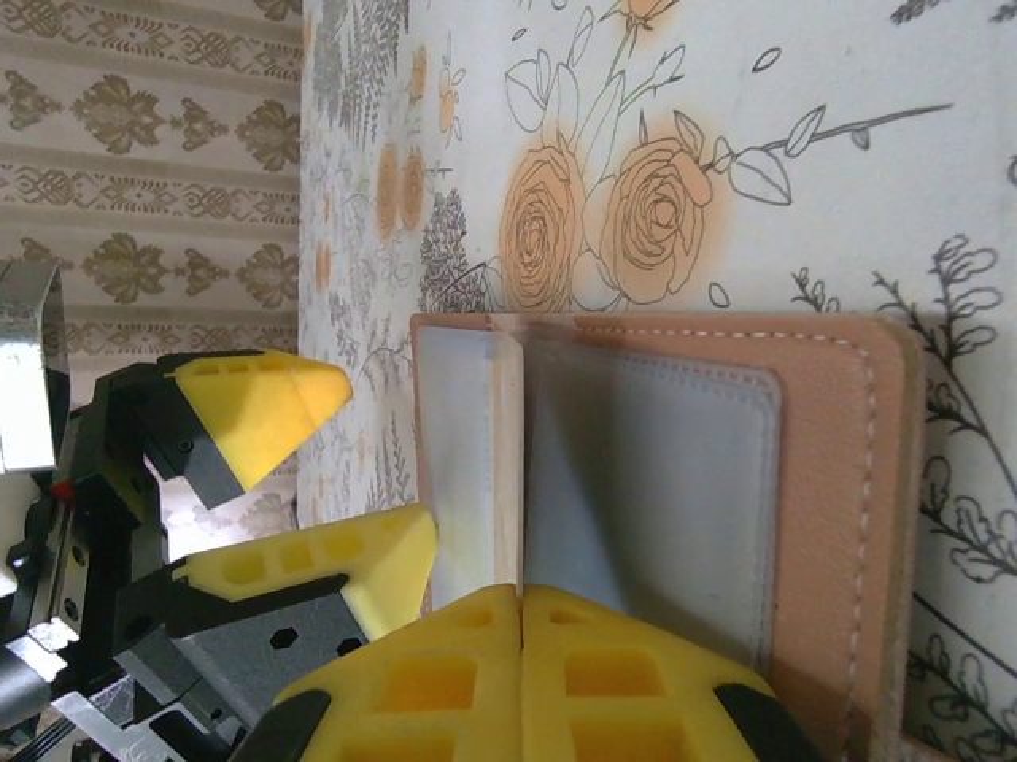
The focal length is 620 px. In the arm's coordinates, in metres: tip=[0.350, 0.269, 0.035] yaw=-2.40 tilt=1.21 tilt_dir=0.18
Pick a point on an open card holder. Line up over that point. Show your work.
Open card holder: pixel (827, 477)
Where the gripper would land: (616, 602)
Error right in the picture ~ 0.043 m
Error up in the picture ~ 0.023 m
Picture right, in the arm's axes = (cos(yaw), sin(yaw)) = (cos(-2.40), sin(-2.40)) = (-0.737, -0.675)
Picture up, in the arm's axes = (-sin(yaw), cos(yaw)) = (0.675, -0.737)
Move = error right * picture right + error up * picture up = 0.043 * (-0.737, -0.675) + 0.023 * (0.675, -0.737) = (-0.016, -0.046) m
Goal = tip + move = (0.350, 0.269) + (-0.016, -0.046) = (0.334, 0.223) m
Length of the move = sqrt((-0.016)**2 + (-0.046)**2) = 0.049 m
Already lined up (within 0.02 m)? 0.049 >= 0.02, so no
